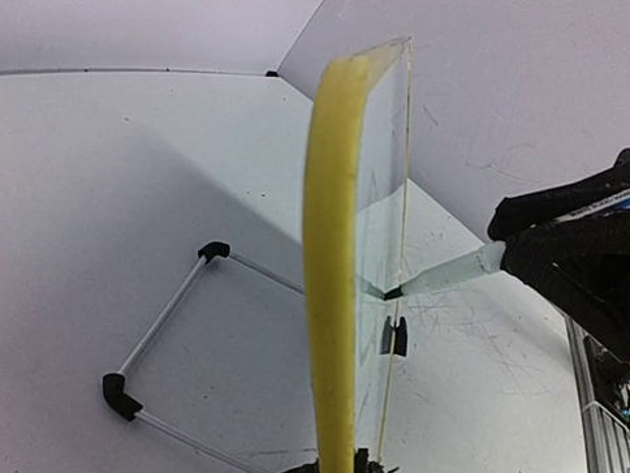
Operator: Depth to the point at (178, 63), please.
A) 110cm
B) 61cm
Robot: B
Operator: How far does the point at (82, 76) lie from the point of view of this shot?
A) 43cm
B) 29cm
Robot: A
Operator: Verify: the point at (90, 30) has smaller depth from the camera than the point at (474, 147).
A) No
B) Yes
Robot: B
Operator: Which object has the greater depth, the point at (191, 167) or the point at (331, 366)?
A) the point at (191, 167)
B) the point at (331, 366)
Robot: A
Operator: What's the distance from my viewpoint to the point at (302, 329)?
A) 12cm
B) 20cm
C) 33cm
D) 7cm
Robot: C
Operator: The point at (178, 63) and the point at (191, 167): distance?
A) 29cm
B) 49cm
Robot: A
